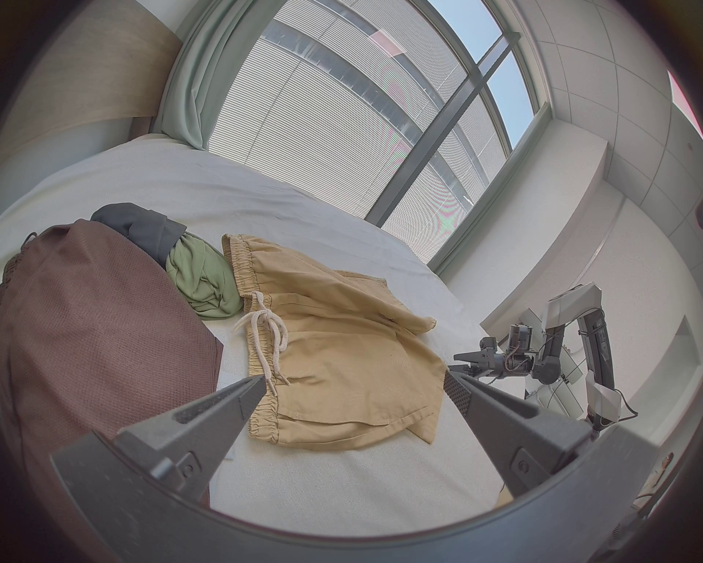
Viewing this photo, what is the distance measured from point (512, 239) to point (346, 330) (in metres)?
2.114

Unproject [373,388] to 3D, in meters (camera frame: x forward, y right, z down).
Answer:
(0.263, 0.034, 0.160)

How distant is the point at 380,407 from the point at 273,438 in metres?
0.155

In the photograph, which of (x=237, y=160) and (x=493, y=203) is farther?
(x=493, y=203)

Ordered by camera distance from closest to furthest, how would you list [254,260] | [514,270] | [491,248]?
1. [254,260]
2. [514,270]
3. [491,248]

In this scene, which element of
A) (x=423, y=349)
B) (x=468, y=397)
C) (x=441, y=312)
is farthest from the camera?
(x=441, y=312)

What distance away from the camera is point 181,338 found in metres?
0.145

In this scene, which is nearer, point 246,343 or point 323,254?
point 246,343

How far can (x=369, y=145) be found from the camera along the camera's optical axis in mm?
1135

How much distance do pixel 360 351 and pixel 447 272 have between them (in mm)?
2041

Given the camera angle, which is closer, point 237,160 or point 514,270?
point 237,160

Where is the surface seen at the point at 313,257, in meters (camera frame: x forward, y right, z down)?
(0.472, -0.095, -0.063)

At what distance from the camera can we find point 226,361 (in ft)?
0.590

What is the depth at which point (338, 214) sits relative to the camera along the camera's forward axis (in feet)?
3.463

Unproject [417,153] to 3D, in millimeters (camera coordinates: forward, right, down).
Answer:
(1229, 511, -985)

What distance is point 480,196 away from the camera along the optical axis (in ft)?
5.454

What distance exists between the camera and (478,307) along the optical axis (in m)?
1.748

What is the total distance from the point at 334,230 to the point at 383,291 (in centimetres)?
36.0

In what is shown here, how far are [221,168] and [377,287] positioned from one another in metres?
0.768

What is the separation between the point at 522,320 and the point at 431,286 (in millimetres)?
1801

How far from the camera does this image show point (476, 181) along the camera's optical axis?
159.0cm

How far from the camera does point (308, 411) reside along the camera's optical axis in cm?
18.5

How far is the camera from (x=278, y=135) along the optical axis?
87.4 cm
